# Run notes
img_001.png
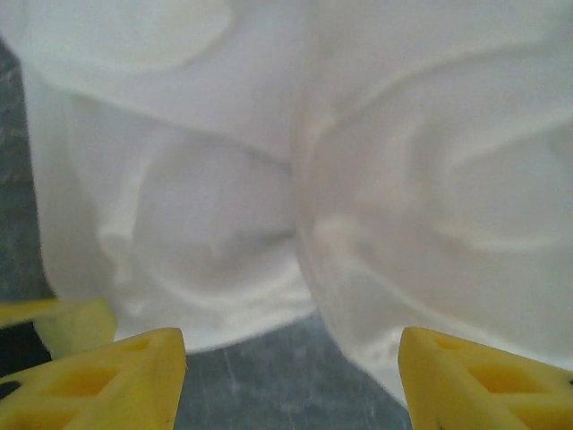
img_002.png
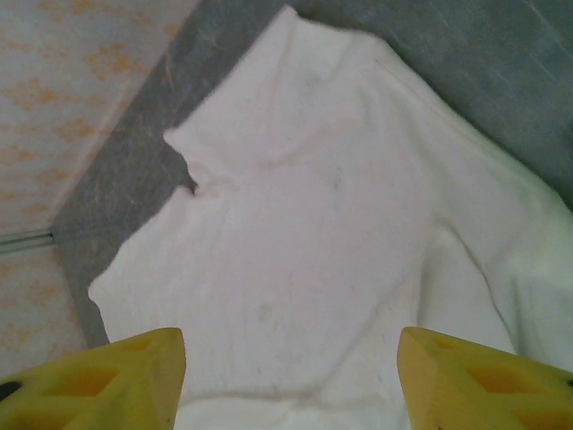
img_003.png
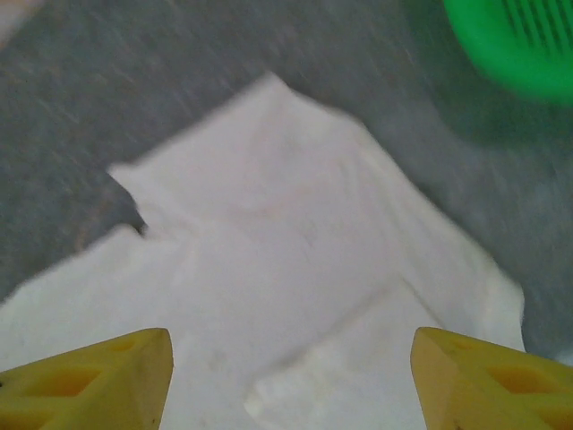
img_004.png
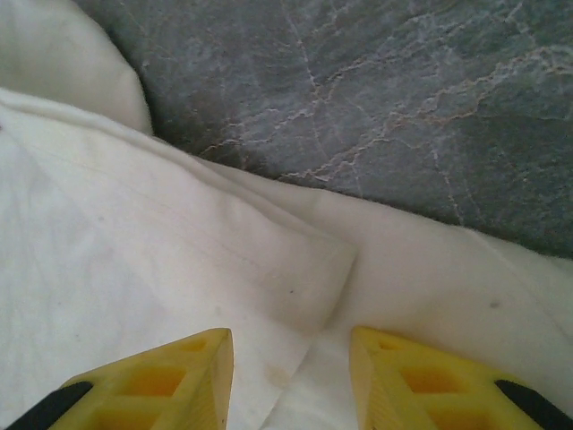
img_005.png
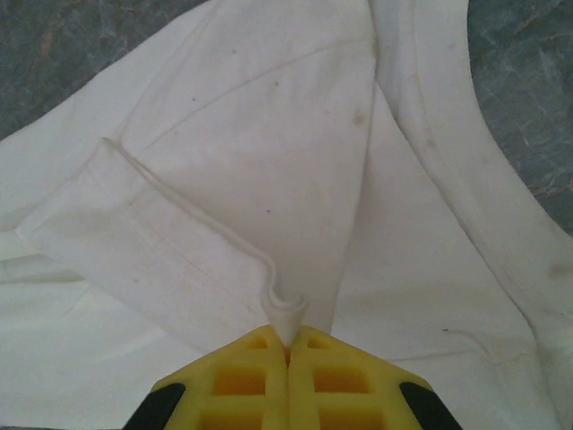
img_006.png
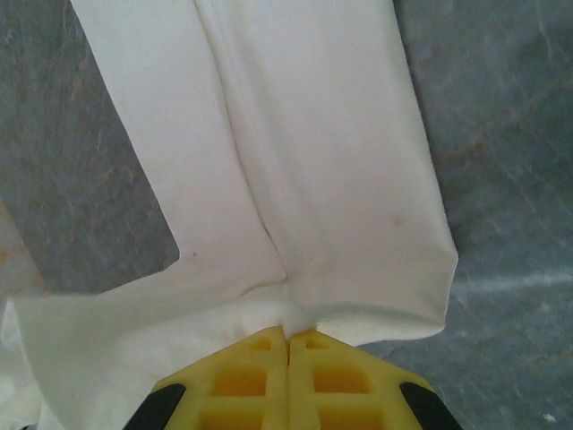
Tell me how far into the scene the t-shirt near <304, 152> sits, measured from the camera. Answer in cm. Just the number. 20
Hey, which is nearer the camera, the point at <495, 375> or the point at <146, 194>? point at <495, 375>
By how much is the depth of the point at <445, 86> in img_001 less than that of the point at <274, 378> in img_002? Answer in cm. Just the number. 23
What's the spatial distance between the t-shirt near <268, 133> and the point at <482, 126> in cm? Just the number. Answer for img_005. 10
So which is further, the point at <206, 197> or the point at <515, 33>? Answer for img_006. point at <206, 197>
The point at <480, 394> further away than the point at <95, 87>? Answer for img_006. Nope.
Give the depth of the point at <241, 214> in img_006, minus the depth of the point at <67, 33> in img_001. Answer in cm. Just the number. 11
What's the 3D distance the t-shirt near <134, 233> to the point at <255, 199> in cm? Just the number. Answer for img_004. 5
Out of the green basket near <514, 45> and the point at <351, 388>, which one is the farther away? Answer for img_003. point at <351, 388>
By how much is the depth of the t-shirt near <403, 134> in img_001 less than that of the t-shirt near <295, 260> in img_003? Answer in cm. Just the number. 18
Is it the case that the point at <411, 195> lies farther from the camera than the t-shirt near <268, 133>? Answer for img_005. Nope.
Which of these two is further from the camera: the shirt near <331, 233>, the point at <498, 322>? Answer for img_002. shirt near <331, 233>
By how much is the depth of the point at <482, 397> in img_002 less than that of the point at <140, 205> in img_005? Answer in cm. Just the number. 16
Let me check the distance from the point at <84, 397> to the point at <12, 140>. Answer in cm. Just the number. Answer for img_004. 19
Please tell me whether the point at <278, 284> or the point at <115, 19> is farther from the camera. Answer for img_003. point at <115, 19>
